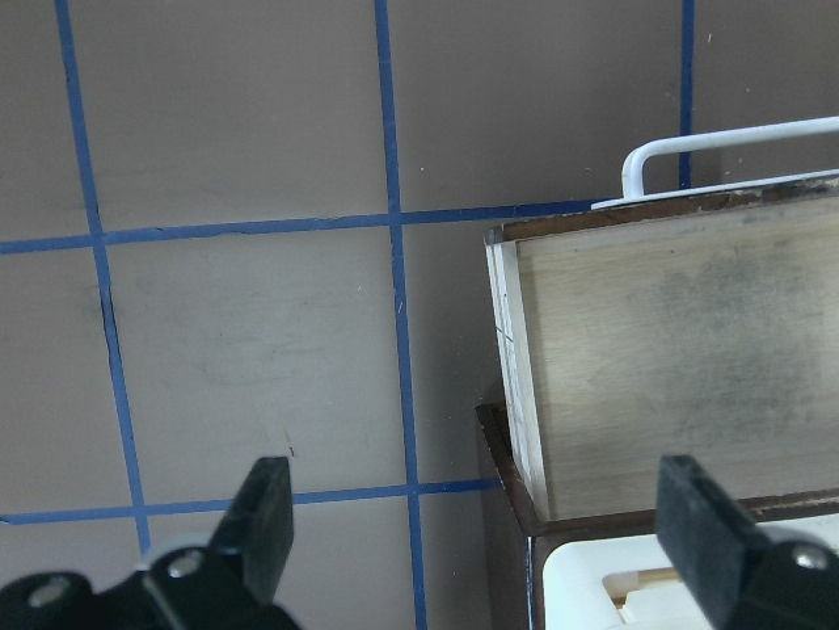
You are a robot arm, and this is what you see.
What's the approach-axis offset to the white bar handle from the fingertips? 222 mm
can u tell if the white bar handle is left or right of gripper right
